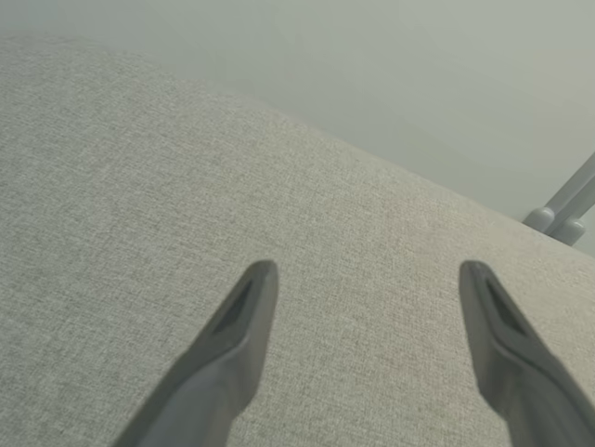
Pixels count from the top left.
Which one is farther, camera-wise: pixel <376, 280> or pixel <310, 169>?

Pixel <310, 169>.

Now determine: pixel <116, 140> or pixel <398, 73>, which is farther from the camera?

Pixel <398, 73>.

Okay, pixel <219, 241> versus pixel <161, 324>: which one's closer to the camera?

Pixel <161, 324>.

